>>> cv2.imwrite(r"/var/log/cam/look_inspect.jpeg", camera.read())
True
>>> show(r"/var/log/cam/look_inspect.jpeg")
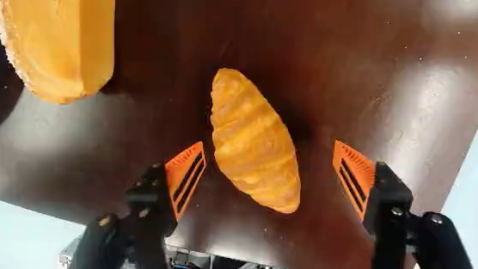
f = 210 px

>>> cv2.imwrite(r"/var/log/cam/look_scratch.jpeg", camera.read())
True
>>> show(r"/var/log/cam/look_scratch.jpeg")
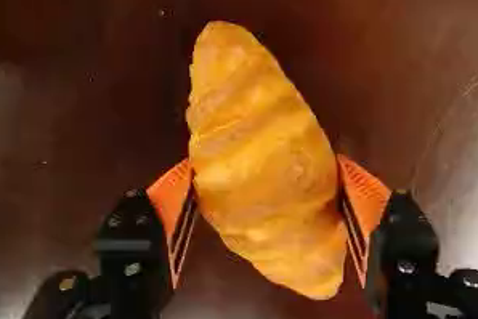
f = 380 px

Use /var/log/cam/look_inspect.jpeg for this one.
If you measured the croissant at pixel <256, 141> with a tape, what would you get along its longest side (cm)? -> 11.3 centimetres
